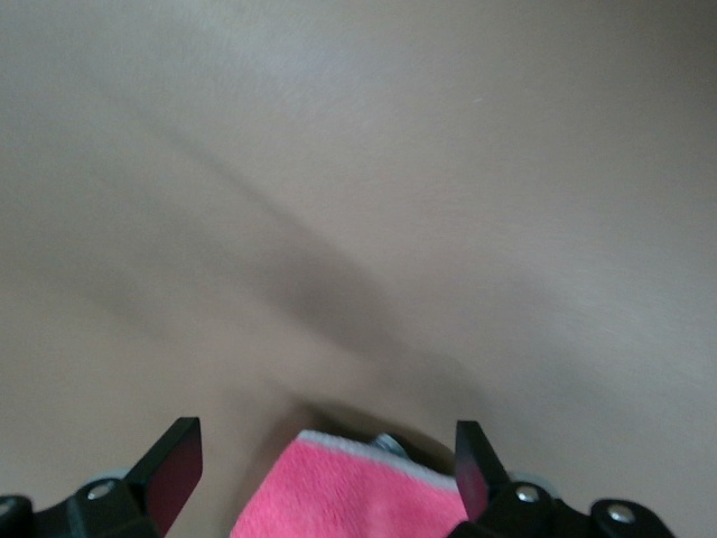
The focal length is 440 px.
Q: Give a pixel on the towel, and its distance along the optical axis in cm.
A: <360, 498>, 19.6cm
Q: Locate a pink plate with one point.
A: not in frame
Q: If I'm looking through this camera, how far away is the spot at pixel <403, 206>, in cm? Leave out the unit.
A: 20.8
